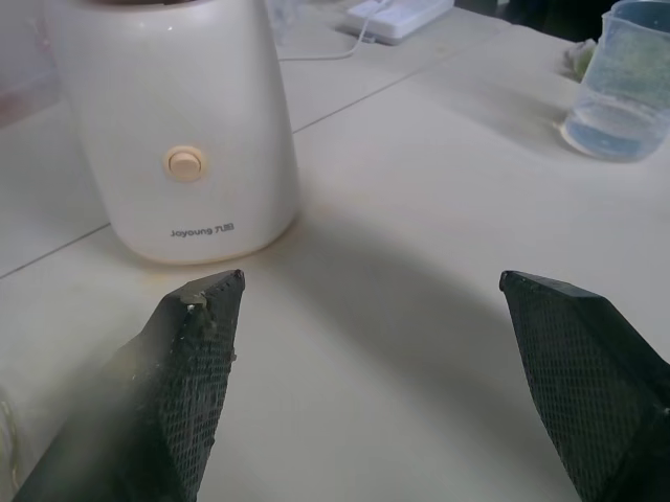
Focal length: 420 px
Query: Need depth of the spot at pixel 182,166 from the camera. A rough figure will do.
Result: The distance from the camera to the spot at pixel 182,166 is 22 cm.
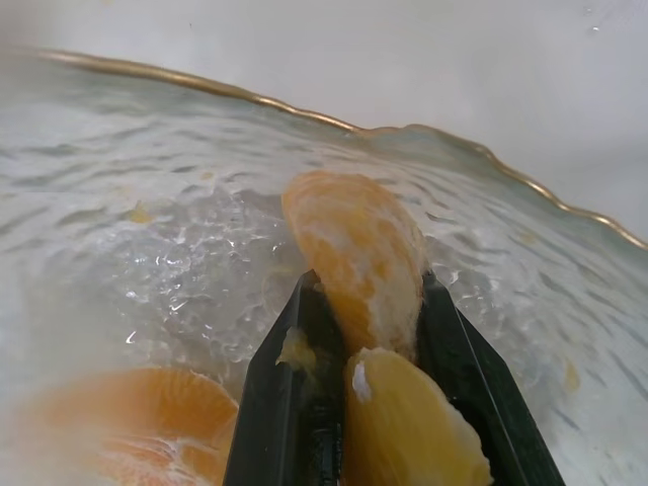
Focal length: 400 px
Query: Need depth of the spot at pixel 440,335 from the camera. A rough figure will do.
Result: The distance from the camera to the spot at pixel 440,335 is 7 cm.
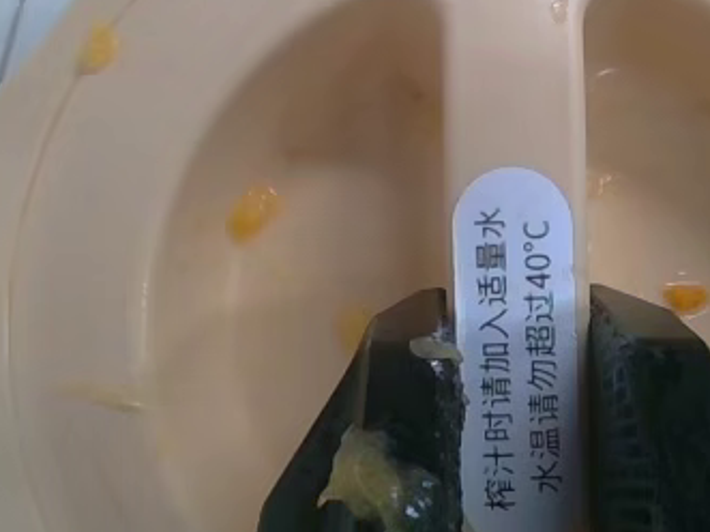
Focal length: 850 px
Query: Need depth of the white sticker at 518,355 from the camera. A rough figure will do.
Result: The distance from the camera to the white sticker at 518,355 is 9 cm.
